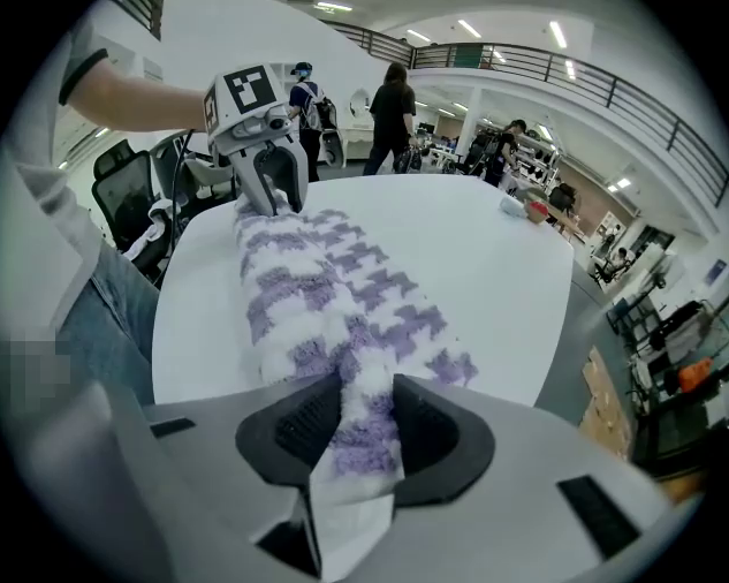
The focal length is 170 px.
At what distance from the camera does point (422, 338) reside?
0.450 ft

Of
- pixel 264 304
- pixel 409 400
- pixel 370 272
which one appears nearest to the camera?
pixel 409 400

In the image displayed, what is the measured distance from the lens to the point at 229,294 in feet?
0.48

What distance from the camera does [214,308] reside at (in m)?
0.14

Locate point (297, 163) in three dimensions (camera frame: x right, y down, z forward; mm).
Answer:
(-92, -178, 202)

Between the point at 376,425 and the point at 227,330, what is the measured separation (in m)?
0.14

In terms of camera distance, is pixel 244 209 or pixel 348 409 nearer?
pixel 348 409

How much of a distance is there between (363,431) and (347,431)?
10 mm

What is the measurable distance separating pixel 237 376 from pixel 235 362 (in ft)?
0.04

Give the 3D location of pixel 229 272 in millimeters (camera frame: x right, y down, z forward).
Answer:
(-149, -22, 165)

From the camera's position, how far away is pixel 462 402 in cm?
6.4

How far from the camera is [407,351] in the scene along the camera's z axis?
0.13 metres

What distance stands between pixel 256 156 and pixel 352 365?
254mm

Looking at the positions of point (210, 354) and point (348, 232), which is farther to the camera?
point (348, 232)

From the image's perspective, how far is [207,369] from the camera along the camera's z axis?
103mm

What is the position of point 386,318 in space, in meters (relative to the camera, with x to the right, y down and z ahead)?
(0.019, 0.023, 0.146)

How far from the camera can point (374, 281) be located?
0.17 metres

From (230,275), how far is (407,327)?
0.19 metres

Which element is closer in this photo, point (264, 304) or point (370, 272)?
point (264, 304)

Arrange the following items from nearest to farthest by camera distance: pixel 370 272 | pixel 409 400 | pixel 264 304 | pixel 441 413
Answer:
pixel 441 413
pixel 409 400
pixel 264 304
pixel 370 272

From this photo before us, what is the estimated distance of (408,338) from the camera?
0.14 metres

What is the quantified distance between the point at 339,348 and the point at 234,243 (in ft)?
0.68

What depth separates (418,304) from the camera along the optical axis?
0.16 m
